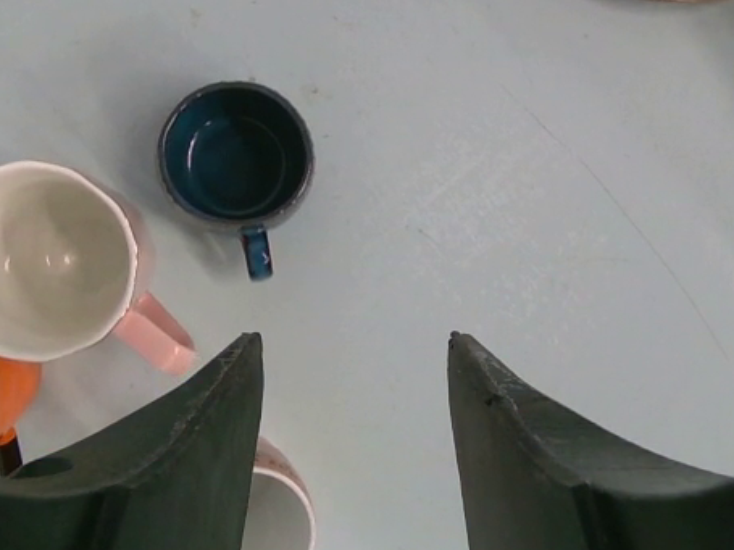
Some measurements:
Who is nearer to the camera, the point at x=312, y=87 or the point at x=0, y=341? the point at x=0, y=341
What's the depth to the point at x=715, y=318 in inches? 17.8 inches
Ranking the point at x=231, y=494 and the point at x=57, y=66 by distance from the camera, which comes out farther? the point at x=57, y=66
